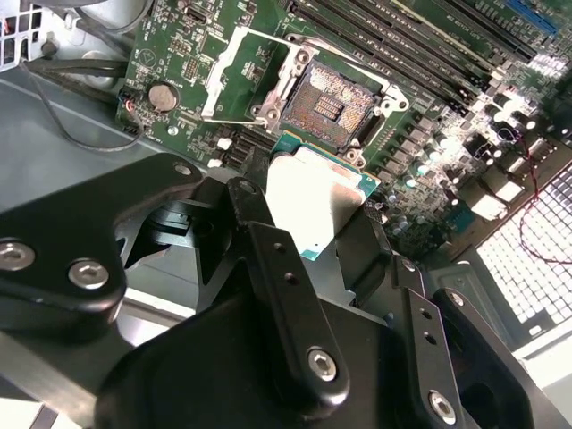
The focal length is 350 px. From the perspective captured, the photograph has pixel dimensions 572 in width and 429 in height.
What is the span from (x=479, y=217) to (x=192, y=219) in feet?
0.911

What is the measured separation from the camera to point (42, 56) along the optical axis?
0.259 metres

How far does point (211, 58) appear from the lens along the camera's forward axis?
248 millimetres

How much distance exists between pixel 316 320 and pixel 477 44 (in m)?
0.245

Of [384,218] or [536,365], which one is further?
[384,218]

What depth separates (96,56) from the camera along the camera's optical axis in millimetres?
265

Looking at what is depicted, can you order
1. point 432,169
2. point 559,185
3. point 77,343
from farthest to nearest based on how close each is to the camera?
point 432,169 → point 559,185 → point 77,343

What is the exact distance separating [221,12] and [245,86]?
49mm

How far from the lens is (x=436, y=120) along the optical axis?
0.270 m

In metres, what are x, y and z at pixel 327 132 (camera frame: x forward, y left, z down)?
(0.275, -0.033, -0.062)

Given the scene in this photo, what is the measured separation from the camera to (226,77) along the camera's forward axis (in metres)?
0.256

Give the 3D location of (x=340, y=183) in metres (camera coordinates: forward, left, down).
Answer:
(0.148, -0.023, -0.012)

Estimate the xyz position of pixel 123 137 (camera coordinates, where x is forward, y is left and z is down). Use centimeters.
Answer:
(27.5, 12.6, -5.9)

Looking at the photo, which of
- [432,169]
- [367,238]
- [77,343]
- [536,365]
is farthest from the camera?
[432,169]

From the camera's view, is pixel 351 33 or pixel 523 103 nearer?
pixel 351 33

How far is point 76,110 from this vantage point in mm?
267

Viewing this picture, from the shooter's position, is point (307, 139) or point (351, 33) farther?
point (307, 139)

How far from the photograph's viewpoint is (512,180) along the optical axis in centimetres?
26.9

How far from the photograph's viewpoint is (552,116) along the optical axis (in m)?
0.262

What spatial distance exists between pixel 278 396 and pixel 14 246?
53mm

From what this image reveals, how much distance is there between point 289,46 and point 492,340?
0.700 feet

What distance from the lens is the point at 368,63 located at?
245mm
